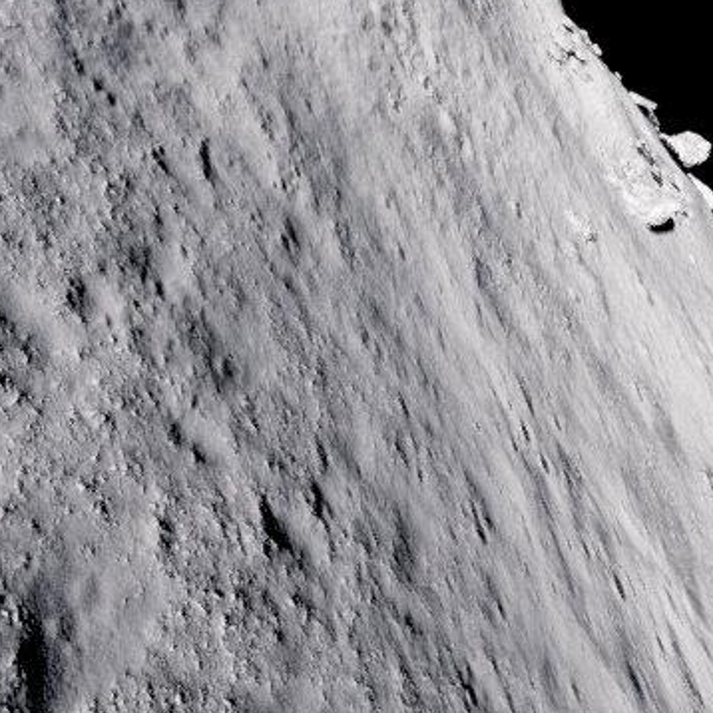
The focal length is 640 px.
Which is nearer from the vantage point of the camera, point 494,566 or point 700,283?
point 494,566

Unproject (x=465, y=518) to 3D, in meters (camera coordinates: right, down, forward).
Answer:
(2.12, 3.06, 12.12)

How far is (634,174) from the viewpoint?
122 feet

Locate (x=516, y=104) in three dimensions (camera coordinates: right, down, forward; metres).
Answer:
(7.81, -12.19, 29.52)

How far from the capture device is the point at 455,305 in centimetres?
1678

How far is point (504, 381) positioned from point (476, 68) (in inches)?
672

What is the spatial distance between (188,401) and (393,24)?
62.1ft

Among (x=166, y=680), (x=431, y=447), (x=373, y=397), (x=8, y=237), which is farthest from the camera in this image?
(x=431, y=447)

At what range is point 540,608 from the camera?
12.7m

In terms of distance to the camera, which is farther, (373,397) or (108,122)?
(373,397)

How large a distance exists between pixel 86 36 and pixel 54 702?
9091 millimetres

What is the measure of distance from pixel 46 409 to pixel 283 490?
3196mm

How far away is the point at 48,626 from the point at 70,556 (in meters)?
0.62

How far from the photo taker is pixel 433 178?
19630 millimetres

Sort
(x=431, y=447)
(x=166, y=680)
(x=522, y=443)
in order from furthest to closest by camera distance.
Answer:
(x=522, y=443) > (x=431, y=447) > (x=166, y=680)

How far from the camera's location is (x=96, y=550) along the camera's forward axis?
256 inches

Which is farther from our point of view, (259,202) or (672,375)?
(672,375)

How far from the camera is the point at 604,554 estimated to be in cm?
1634

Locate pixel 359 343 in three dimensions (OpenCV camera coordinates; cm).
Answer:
(11, -27, 1218)

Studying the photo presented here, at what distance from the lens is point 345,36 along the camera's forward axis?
61.2 feet

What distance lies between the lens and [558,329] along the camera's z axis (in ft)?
72.1

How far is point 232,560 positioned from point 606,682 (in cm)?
987

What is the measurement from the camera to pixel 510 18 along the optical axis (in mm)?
34639
